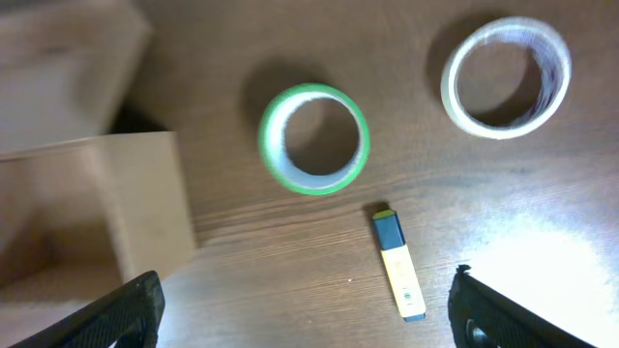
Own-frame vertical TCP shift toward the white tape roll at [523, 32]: up
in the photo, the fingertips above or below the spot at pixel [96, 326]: above
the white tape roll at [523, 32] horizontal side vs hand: right
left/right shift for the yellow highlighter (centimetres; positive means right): 8
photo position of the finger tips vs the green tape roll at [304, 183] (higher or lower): lower
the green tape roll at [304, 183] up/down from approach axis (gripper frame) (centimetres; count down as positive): 5
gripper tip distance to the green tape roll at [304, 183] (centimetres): 18
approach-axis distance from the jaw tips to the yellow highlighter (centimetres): 17
